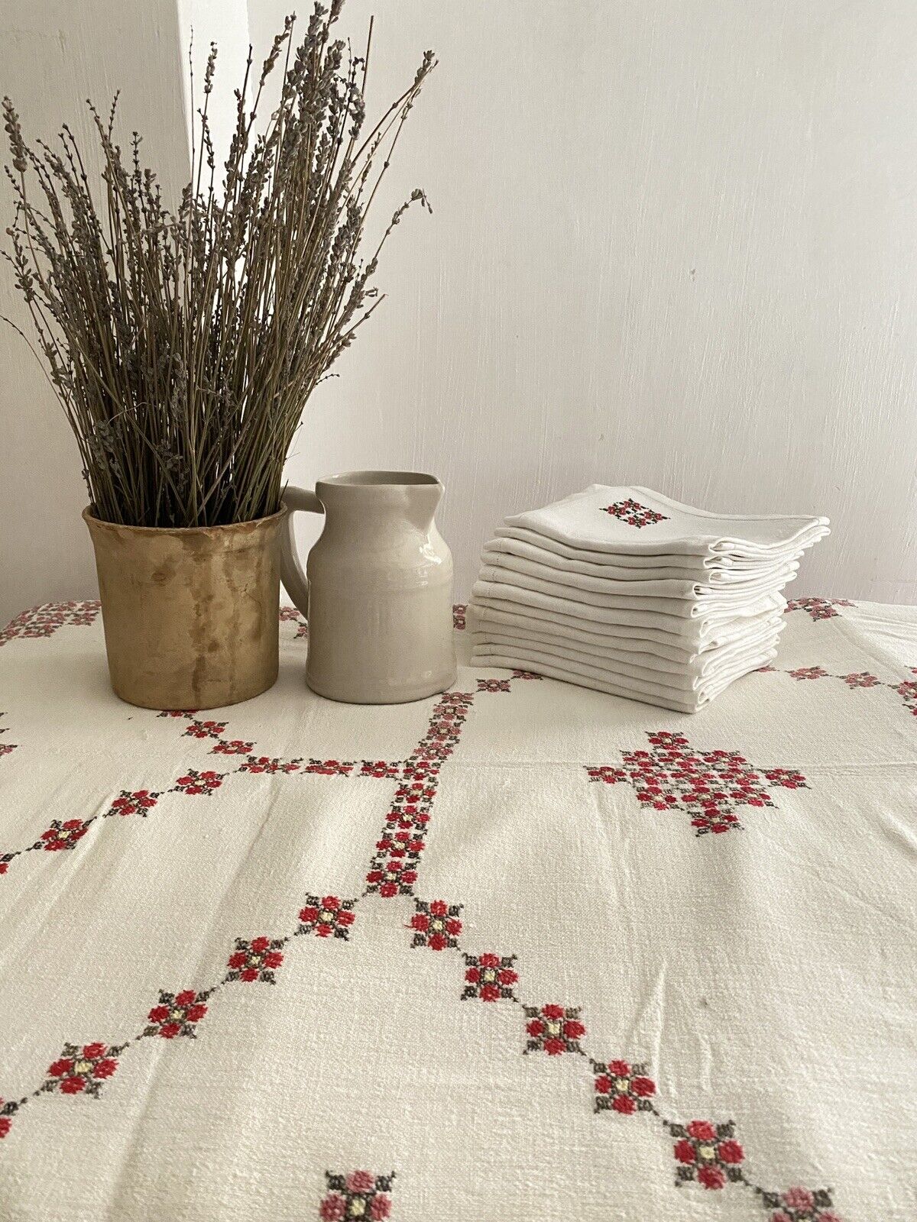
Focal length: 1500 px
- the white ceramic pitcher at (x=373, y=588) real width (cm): 10.3
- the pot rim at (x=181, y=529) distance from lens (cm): 90.7
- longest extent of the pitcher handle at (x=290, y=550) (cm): 8.4
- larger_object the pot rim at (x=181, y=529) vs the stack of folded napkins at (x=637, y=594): stack of folded napkins
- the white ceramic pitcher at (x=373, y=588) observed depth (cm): 94.2
